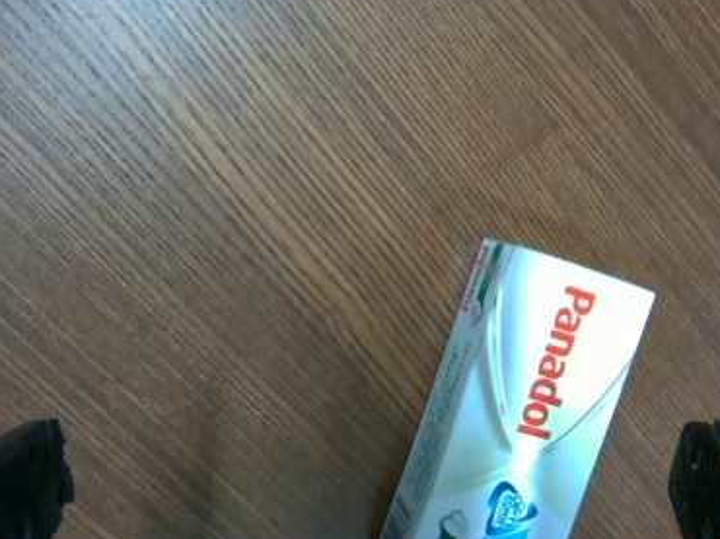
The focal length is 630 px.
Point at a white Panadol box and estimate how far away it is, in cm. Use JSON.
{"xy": [551, 320], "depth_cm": 19.0}
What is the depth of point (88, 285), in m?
0.188
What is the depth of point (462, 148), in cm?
20.6
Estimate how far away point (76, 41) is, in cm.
18.2
